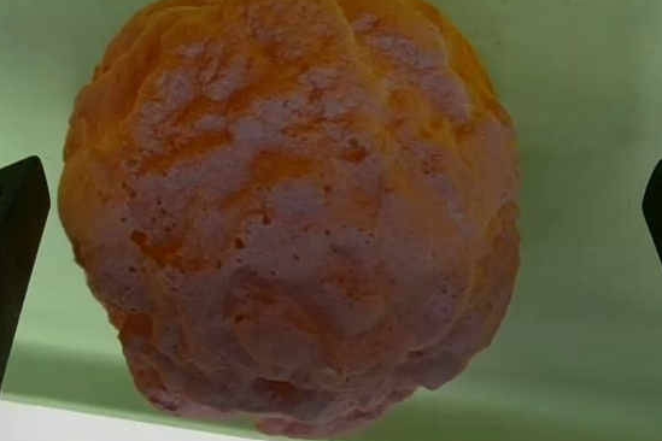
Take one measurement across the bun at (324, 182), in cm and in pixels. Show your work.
Actual span ≈ 5.8 cm
Edge pixels: (91, 293), (500, 99)
Apparent span = sqrt((500 - 91)^2 + (293 - 99)^2) = 453 px
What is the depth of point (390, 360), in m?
0.10
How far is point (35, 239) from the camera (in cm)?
11.6
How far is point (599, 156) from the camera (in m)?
0.14
